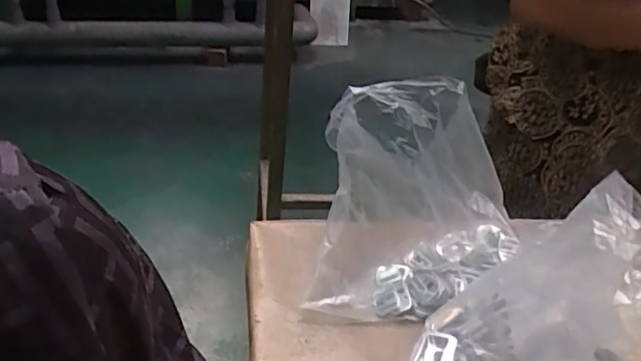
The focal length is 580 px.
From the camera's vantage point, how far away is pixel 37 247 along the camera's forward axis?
217 mm

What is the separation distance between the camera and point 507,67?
90.7cm

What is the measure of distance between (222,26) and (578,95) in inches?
86.90

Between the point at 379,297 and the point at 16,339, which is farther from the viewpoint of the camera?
the point at 379,297

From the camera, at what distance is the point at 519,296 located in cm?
49.3

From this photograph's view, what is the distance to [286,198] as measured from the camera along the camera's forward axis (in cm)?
146.4

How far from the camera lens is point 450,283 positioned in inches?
24.45

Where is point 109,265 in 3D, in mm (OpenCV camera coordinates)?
(-90, 36, 249)

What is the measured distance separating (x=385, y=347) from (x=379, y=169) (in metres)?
0.202

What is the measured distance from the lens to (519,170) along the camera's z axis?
2.918ft

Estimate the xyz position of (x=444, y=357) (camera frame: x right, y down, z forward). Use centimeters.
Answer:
(11.5, 16.5, 54.3)

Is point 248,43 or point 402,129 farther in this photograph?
point 248,43

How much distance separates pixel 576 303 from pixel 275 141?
930 millimetres

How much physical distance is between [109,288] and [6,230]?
5.3cm

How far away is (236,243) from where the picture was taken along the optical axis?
1959 millimetres

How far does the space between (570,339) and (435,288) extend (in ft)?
0.448

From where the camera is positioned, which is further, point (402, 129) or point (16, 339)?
point (402, 129)

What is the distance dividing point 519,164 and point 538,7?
0.248 m

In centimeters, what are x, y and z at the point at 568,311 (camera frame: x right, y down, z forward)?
(22.3, 11.8, 52.4)

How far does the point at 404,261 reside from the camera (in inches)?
25.96

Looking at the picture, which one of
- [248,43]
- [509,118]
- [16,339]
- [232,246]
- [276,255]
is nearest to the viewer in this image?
[16,339]

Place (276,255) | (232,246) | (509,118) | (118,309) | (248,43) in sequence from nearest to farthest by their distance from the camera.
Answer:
(118,309) < (276,255) < (509,118) < (232,246) < (248,43)

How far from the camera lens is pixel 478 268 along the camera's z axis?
62.2cm
